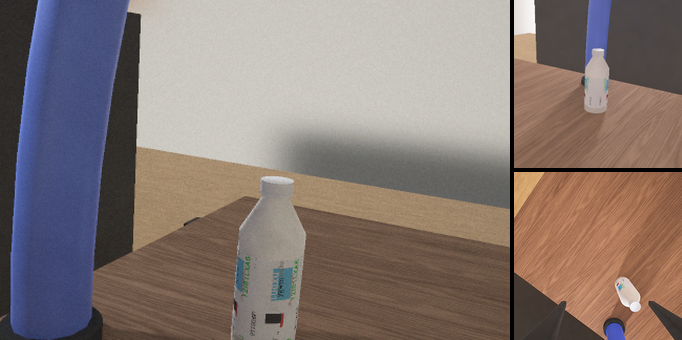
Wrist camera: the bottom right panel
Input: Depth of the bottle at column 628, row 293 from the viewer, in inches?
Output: 15.3 inches
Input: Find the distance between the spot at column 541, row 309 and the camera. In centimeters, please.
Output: 80.6 centimeters
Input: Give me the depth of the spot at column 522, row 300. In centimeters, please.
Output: 75.7 centimeters
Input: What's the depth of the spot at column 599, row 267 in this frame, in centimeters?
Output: 50.1 centimeters
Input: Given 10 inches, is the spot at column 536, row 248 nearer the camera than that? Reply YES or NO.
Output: NO
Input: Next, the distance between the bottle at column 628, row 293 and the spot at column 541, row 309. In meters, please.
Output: 0.664 meters
